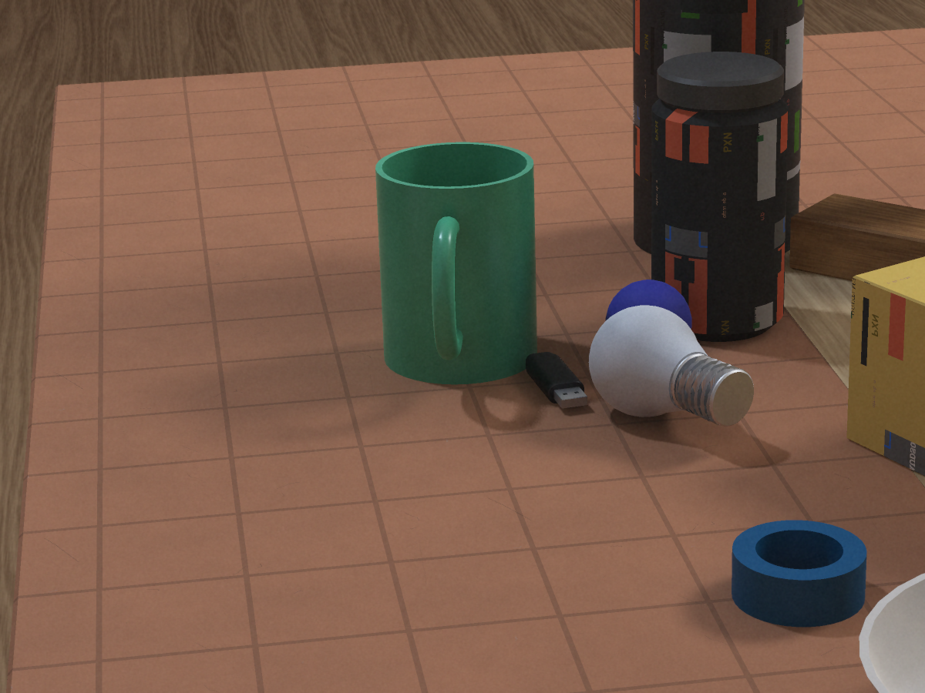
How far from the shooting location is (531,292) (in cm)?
104.3

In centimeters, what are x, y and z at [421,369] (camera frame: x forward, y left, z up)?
(103.7, 1.9, -1.0)

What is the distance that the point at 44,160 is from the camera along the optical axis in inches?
143.66

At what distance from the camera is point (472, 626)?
821 millimetres

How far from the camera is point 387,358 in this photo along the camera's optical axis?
3.466 ft

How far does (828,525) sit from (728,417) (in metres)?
0.112

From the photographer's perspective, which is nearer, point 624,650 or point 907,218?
point 624,650

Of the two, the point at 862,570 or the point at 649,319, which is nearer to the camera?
the point at 862,570

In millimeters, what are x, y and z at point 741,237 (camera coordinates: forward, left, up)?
(1049, -129, 51)

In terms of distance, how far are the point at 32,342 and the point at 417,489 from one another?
203.2 centimetres

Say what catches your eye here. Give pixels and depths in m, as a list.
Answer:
- jar (721,190): 1.040 m

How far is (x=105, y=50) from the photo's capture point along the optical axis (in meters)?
4.325

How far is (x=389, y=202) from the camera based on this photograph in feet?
3.341

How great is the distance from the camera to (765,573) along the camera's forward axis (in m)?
0.811

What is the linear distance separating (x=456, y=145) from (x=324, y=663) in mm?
340

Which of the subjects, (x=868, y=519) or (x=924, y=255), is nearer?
(x=868, y=519)

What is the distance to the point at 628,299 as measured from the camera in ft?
3.383

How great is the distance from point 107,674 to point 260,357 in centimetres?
30.0
